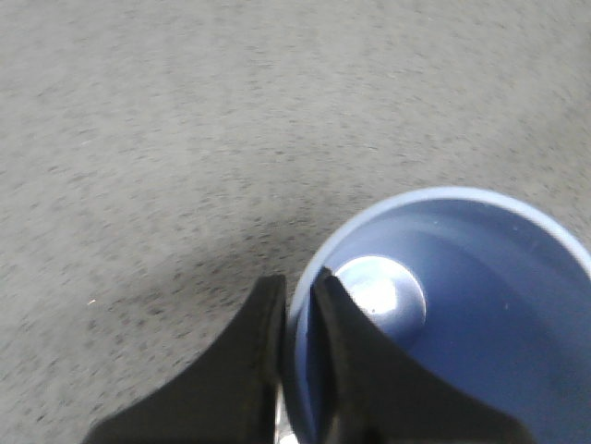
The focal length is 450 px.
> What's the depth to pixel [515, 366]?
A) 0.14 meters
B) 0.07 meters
A) 0.14 meters
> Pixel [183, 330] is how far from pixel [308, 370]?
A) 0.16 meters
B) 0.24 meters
A) 0.16 meters
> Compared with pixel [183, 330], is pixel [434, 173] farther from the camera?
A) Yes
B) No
A) Yes
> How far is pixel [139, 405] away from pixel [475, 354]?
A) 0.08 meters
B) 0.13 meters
B) 0.13 meters
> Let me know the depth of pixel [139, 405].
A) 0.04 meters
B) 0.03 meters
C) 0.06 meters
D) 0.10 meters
C) 0.06 meters
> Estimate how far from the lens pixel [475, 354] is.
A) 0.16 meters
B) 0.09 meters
A) 0.16 meters
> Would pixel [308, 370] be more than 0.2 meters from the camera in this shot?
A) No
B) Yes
A) No
